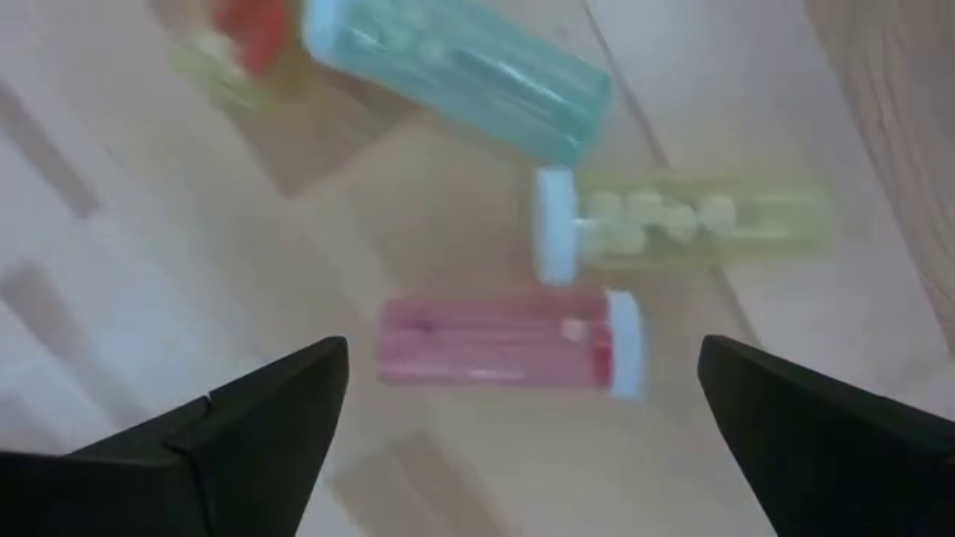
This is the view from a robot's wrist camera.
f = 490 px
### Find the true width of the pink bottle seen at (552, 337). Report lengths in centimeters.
About 2.4 cm.

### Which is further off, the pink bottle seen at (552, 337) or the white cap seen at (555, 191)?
The pink bottle is more distant.

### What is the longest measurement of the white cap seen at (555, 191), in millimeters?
About 26 mm.

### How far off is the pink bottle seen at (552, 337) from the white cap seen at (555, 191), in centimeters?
About 4.7 cm, straight-line.

